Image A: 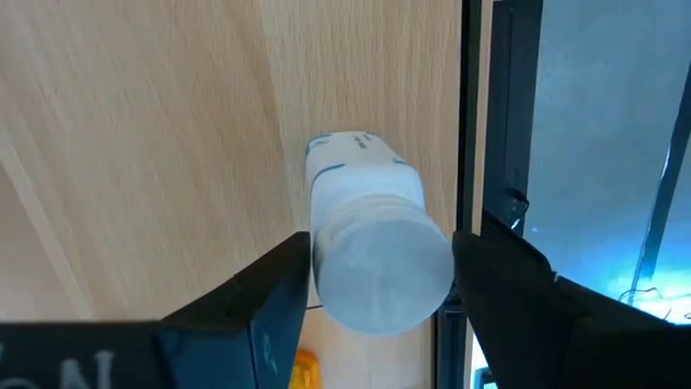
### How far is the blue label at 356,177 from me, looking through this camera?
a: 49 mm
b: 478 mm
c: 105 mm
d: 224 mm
c

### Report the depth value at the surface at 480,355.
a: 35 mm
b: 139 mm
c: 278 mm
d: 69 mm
c

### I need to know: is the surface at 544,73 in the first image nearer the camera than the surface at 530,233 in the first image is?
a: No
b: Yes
b

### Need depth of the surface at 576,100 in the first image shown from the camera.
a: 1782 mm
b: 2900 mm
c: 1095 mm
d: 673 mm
c

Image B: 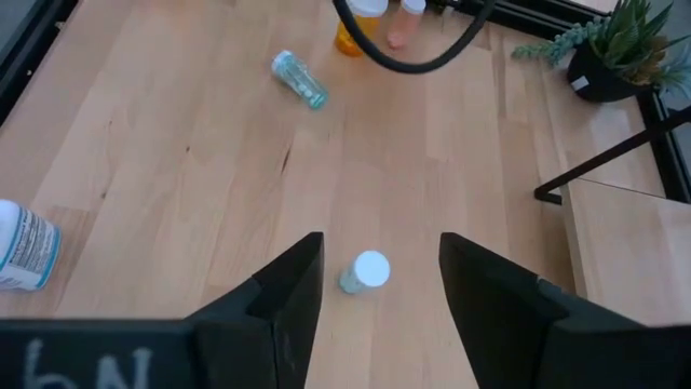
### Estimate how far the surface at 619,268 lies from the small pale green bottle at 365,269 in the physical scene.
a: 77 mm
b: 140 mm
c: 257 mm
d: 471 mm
c

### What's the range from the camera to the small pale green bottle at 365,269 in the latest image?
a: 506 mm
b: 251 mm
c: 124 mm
b

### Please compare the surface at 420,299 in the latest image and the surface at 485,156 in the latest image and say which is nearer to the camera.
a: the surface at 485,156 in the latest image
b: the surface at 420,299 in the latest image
b

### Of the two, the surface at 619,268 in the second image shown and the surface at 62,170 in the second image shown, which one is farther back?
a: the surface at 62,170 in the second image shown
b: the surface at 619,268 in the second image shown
b

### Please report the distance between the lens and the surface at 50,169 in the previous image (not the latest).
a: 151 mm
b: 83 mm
a

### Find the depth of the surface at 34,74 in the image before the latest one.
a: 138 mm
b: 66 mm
a

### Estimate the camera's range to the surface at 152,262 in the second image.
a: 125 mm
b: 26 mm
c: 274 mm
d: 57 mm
c

